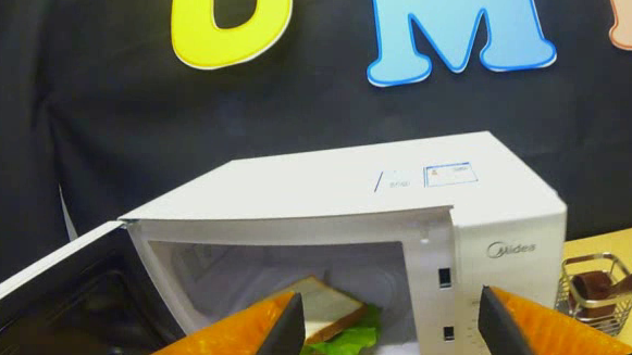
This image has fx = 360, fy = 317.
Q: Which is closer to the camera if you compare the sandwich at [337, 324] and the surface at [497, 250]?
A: The surface at [497, 250]
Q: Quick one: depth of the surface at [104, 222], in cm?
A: 88.3 centimetres
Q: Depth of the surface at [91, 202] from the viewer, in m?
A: 0.881 metres
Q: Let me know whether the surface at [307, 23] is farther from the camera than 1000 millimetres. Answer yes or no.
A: No
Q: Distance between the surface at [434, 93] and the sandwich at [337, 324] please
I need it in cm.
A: 44.3 centimetres
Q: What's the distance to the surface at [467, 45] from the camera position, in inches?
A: 20.4 inches
